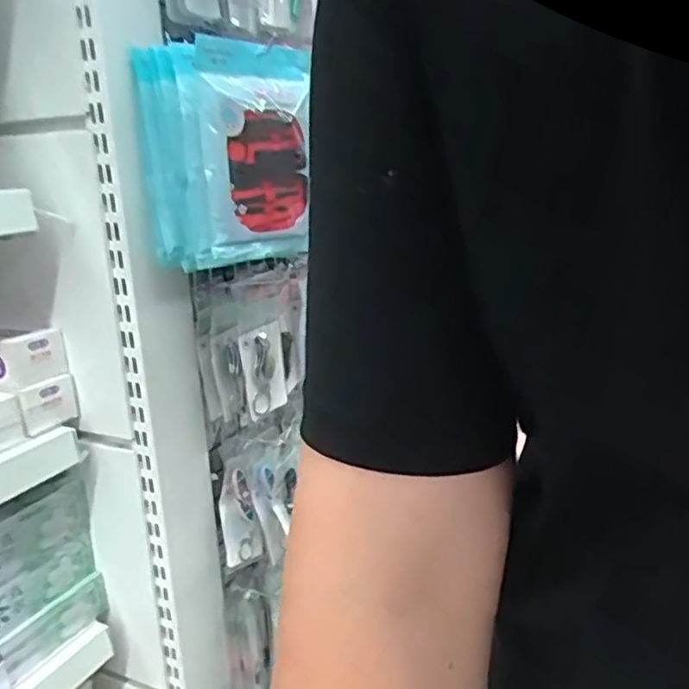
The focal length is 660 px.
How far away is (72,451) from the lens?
638mm

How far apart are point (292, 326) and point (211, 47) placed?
0.310m

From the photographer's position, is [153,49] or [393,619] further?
[153,49]

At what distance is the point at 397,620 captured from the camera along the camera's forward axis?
25.5cm

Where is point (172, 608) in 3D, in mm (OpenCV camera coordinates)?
(-180, 276, 694)

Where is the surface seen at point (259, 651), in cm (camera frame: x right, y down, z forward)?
(-10.1, 36.5, 78.9)

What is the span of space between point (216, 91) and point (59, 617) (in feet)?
1.729

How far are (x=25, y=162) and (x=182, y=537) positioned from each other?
393 mm

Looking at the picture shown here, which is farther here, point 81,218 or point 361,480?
point 81,218

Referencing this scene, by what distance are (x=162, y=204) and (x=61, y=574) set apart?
0.387 meters

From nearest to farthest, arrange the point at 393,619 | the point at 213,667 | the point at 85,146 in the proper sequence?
the point at 393,619, the point at 85,146, the point at 213,667

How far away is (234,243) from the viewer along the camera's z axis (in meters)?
0.603

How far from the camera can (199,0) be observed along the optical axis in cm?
59.6

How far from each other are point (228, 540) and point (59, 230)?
364mm

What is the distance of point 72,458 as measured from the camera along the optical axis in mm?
637

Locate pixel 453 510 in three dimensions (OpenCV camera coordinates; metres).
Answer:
(0.043, 0.065, 0.261)

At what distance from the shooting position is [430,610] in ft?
0.858

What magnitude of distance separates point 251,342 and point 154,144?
0.681ft

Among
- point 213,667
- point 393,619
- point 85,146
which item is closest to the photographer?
point 393,619

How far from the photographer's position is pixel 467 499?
26.3cm

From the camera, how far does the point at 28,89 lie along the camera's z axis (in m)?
0.607

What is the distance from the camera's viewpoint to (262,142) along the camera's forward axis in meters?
0.613

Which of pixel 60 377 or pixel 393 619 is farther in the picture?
pixel 60 377
